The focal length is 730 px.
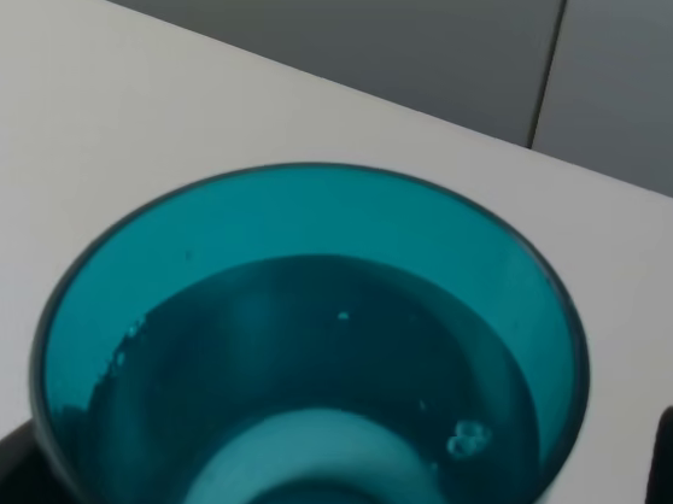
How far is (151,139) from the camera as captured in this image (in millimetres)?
303

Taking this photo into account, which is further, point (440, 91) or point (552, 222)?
point (440, 91)

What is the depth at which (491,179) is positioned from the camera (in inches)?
11.42

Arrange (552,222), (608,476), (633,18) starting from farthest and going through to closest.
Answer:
(633,18), (552,222), (608,476)

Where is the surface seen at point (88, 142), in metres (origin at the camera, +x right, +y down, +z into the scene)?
(-0.100, -0.044, 0.300)

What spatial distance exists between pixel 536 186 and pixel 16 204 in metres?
0.195

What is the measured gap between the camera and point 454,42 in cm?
45.1

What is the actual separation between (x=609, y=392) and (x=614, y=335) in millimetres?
23

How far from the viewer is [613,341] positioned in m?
0.231

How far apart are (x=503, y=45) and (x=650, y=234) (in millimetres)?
206

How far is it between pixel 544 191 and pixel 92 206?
17.0 cm

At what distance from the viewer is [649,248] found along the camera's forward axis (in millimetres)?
263

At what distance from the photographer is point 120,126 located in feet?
1.015

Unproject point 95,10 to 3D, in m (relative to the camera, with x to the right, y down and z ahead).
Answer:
(-0.122, -0.123, 0.377)

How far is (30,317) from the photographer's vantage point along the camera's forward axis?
23.0 centimetres

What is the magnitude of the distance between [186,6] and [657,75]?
1.046 ft

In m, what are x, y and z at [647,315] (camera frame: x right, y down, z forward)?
(0.101, 0.021, 0.240)

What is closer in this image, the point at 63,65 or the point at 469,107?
the point at 63,65

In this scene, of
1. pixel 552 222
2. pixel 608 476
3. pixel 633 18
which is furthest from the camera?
pixel 633 18

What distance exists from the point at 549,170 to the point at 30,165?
8.01 inches

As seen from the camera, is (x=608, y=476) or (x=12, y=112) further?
(x=12, y=112)

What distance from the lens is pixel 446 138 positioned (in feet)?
1.008

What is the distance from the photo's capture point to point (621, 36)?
0.398 m
